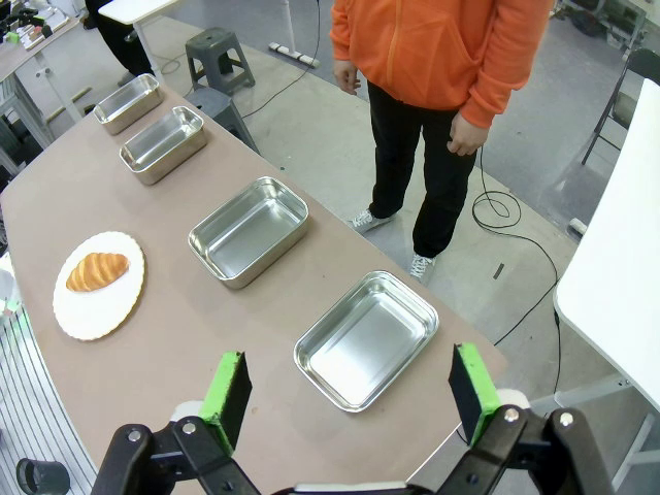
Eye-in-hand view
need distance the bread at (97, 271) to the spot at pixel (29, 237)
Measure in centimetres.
31.9 centimetres

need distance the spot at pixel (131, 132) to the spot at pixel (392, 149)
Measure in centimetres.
83.3 centimetres

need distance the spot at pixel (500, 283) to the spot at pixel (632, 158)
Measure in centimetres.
91.1 centimetres

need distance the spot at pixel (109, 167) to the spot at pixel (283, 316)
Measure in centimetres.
57.9 centimetres

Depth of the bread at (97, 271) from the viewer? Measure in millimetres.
590 millimetres

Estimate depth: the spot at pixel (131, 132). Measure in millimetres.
815 millimetres

